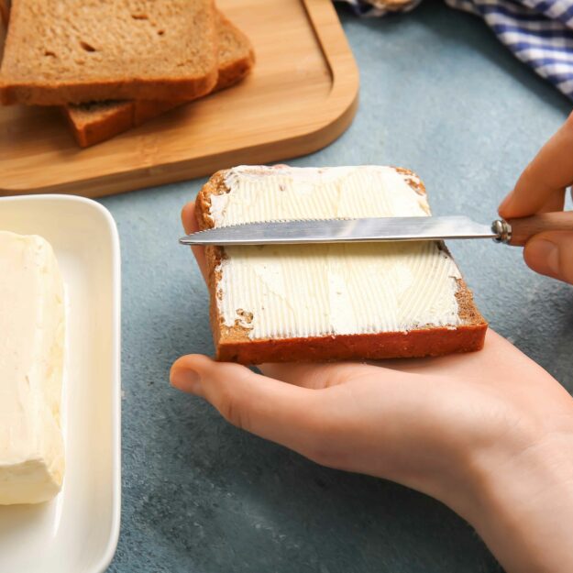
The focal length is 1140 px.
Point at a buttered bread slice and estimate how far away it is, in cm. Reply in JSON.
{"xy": [331, 273], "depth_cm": 44.9}
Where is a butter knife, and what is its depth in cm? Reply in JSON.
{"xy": [458, 225], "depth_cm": 46.2}
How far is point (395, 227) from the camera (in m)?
0.457
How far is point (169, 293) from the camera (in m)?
0.522
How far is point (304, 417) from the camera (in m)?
0.415
